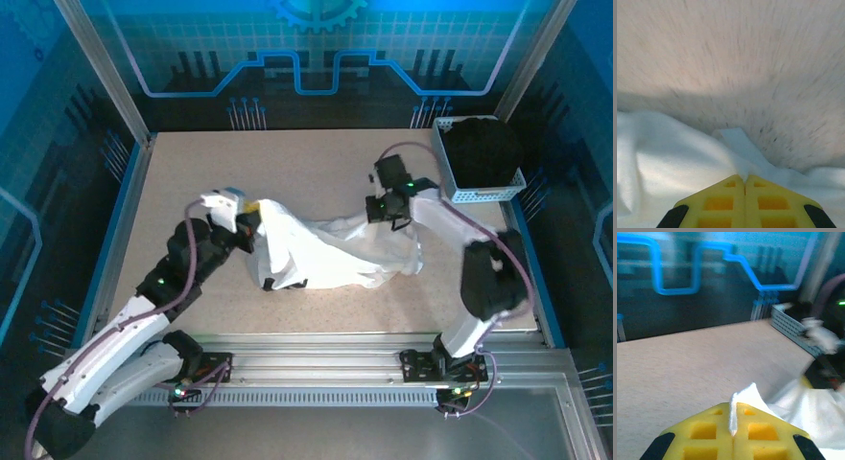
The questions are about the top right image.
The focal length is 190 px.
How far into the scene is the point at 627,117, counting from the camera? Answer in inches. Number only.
7.4
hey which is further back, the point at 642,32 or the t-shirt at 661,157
point at 642,32
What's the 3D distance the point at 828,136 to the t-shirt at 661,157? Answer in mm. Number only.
156
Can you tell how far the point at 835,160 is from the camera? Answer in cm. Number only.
17.1
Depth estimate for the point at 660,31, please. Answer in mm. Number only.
200
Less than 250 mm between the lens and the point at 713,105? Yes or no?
yes
